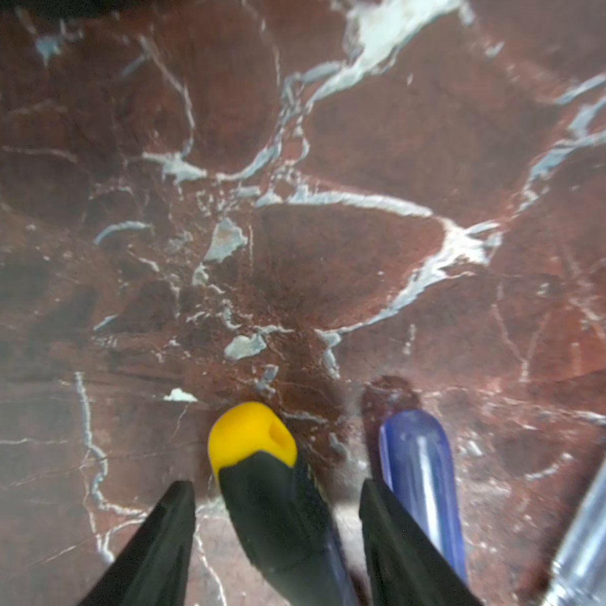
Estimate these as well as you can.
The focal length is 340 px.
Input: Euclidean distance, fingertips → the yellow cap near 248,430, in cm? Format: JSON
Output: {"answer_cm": 2.1}
